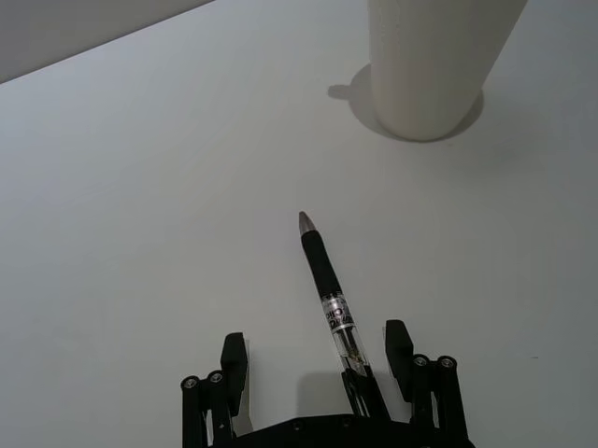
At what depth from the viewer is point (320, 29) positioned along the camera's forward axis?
1.014ft

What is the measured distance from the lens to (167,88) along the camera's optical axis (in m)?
0.28

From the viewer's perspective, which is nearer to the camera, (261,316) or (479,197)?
(261,316)

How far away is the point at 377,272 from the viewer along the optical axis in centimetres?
19.5

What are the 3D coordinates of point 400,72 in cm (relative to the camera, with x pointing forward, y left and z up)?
(19.9, -5.4, 7.9)

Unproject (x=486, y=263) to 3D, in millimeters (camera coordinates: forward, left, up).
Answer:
(195, -99, -24)

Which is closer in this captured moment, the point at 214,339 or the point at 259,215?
the point at 214,339

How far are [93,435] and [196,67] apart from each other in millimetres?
255

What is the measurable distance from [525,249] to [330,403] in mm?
132

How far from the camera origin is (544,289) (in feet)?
0.62

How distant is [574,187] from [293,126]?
6.97 inches

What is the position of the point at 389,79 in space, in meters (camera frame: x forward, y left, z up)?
(0.210, -0.051, 0.080)

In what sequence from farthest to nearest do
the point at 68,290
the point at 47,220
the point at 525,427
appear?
1. the point at 47,220
2. the point at 68,290
3. the point at 525,427

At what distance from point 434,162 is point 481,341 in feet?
0.35

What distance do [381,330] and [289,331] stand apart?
0.05 m

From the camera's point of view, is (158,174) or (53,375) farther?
(158,174)

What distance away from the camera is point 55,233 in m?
0.22

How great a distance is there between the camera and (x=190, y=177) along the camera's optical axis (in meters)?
0.24

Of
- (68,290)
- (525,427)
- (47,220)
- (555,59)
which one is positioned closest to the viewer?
(525,427)

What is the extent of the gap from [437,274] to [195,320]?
0.421 feet

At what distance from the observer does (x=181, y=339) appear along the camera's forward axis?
7.33 inches

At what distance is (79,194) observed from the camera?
0.770ft

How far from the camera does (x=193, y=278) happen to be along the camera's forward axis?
0.20 m
